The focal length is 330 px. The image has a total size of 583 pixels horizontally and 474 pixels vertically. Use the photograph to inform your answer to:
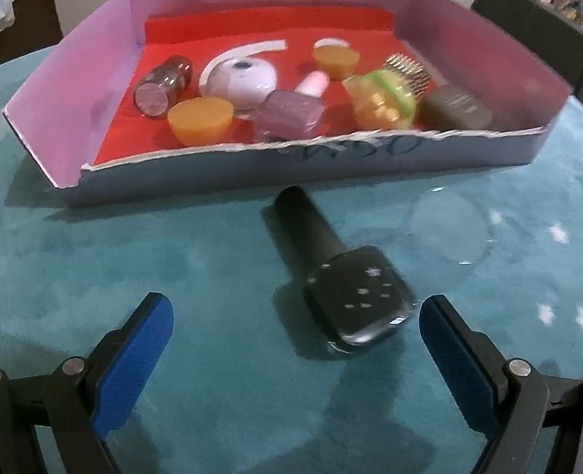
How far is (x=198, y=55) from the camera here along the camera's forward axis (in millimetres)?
243

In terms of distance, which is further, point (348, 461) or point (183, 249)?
point (183, 249)

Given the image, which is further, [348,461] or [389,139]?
[389,139]

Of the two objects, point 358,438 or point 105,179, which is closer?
point 358,438

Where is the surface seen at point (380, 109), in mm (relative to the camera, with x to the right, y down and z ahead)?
(49, -69, 164)

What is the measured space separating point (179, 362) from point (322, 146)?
10.2cm

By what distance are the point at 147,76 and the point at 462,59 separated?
0.264 m

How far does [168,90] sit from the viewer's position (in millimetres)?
180

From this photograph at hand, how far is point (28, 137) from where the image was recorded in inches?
4.32

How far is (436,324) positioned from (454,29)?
279 millimetres

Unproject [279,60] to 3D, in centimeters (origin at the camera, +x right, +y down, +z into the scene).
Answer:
(-1.0, -14.7, 24.3)

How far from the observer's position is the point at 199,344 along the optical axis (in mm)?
117

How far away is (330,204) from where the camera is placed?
6.24 inches

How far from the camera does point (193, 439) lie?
0.097 metres

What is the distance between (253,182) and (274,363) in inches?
3.29

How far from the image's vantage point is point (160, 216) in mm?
149

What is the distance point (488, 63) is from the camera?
0.205m

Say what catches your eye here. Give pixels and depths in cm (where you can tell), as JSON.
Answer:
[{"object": "tray", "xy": [243, 171], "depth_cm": 14.0}, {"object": "teal starred table", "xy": [32, 267], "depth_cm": 12.7}, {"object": "clear round lid", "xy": [450, 230]}, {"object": "dark bottle", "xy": [340, 283], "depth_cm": 11.4}]
